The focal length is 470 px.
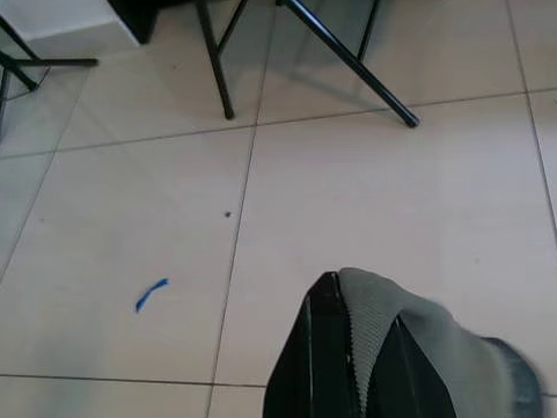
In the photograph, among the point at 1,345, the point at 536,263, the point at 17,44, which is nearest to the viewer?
the point at 536,263

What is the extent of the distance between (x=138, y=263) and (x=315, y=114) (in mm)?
498

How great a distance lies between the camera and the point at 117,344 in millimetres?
922

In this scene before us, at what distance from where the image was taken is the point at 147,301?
0.948m

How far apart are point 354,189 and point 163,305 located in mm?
437

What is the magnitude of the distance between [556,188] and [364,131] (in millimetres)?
378

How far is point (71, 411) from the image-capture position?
88.6cm

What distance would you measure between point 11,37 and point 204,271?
3.326 feet

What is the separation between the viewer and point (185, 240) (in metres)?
0.991

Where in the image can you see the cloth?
(444, 366)

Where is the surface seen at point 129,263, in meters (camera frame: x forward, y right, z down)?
(1.008, -0.312, 0.115)

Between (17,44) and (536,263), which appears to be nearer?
(536,263)

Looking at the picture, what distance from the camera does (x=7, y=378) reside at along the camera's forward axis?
37.93 inches

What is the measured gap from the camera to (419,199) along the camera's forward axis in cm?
86.0

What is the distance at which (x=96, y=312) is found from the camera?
3.197 feet

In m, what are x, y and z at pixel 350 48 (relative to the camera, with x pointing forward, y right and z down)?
(1.114, 0.171, -0.380)

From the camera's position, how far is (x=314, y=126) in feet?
3.383

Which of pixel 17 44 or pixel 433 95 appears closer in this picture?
pixel 433 95
